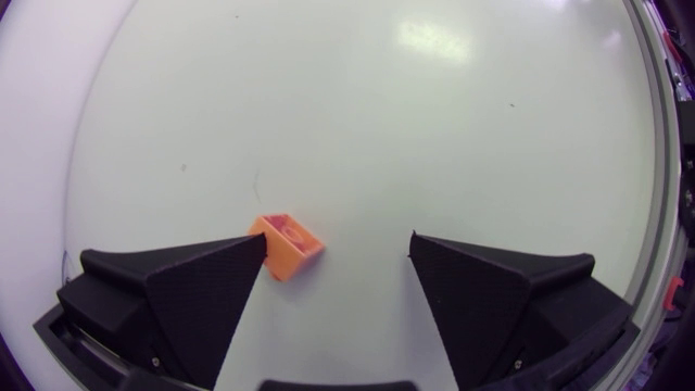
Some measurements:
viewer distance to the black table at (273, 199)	black table not found
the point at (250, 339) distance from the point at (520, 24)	12.2 inches
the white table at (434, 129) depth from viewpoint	5.1 inches
